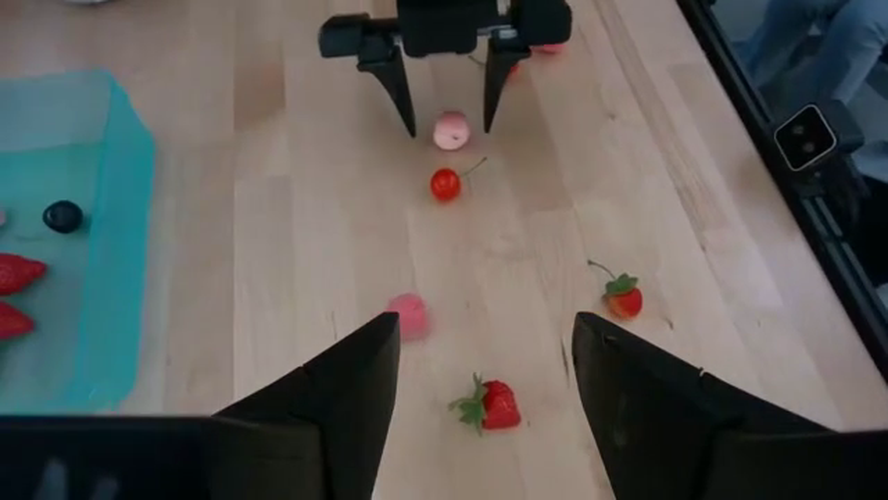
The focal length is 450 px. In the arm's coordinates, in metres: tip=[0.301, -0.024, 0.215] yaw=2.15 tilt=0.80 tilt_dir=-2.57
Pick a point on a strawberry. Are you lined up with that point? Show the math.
Strawberry: at (491, 414)
Spot straight below the gripper: (460, 423)
Gap right in the picture ~ 0.020 m
Gap up in the picture ~ 0.004 m
Picture right, in the arm's axes = (cos(yaw), sin(yaw)) = (cos(2.15), sin(2.15)) = (-0.547, 0.837)
Picture up, in the arm's axes = (-sin(yaw), cos(yaw)) = (-0.837, -0.547)
Move = gap right * picture right + gap up * picture up = 0.020 * (-0.547, 0.837) + 0.004 * (-0.837, -0.547) = (-0.014, 0.015) m
Target = tip + move = (0.301, -0.024) + (-0.014, 0.015) = (0.287, -0.009) m
Length of the move = sqrt((-0.014)**2 + 0.015**2) = 0.021 m
Lined up (within 0.02 m)? 0.021 >= 0.02, so no
